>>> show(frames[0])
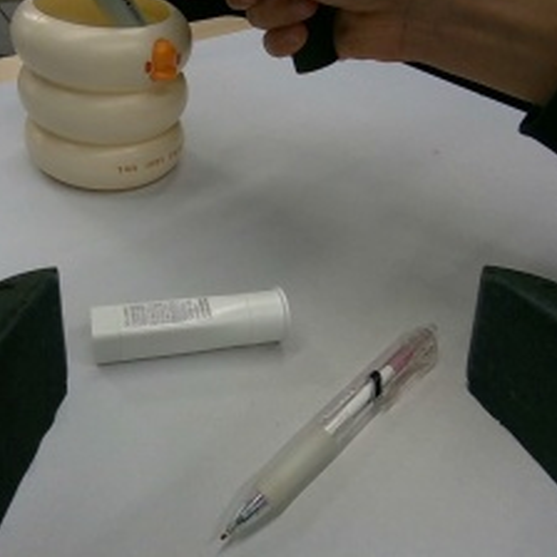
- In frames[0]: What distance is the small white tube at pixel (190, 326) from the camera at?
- 23.6 centimetres or so.
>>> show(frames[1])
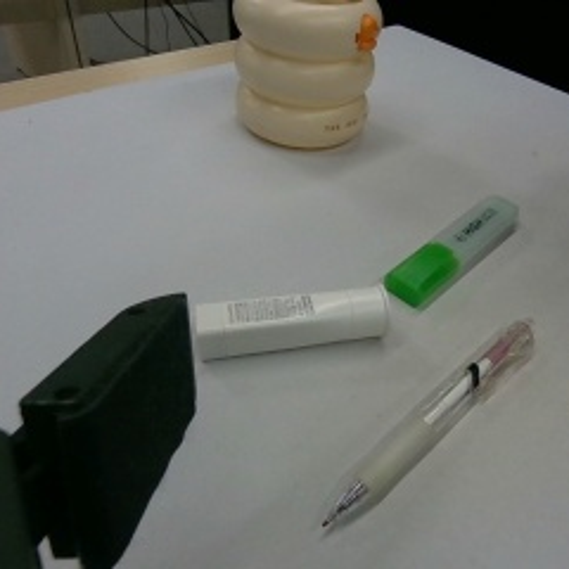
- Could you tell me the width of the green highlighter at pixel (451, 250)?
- roughly 2.8 centimetres
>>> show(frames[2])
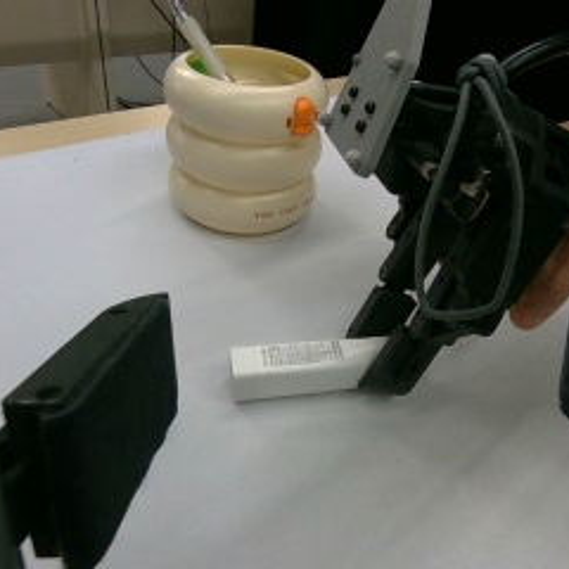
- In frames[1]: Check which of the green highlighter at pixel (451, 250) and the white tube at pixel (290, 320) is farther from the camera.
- The green highlighter is further away.
